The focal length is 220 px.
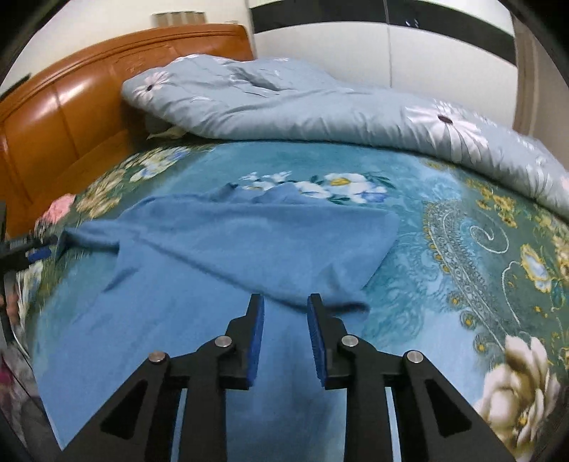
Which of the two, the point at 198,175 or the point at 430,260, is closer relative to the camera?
the point at 430,260

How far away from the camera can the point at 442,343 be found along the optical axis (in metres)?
0.13

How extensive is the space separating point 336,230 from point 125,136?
944 millimetres

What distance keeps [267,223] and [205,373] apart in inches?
8.24

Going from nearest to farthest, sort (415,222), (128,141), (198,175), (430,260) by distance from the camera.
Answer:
(430,260)
(415,222)
(198,175)
(128,141)

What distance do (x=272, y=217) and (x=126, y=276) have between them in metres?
0.20

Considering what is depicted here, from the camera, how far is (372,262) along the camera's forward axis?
0.19 m

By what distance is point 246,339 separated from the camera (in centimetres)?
8.3

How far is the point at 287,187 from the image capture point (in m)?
0.28

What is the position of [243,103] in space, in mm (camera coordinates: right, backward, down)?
(-122, -550, -428)

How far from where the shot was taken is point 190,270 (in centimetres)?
21.4

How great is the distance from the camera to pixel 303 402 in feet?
0.40

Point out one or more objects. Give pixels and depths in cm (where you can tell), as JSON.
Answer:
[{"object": "headboard", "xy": [71, 117]}, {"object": "floral bedspread", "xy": [462, 249], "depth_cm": 19.1}]

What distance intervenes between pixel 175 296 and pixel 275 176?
0.832ft

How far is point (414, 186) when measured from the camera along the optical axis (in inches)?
11.23

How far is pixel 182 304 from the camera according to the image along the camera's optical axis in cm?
18.6

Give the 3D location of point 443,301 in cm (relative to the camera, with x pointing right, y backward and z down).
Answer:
(14.8, -15.7, 5.2)

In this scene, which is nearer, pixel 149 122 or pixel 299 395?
pixel 299 395
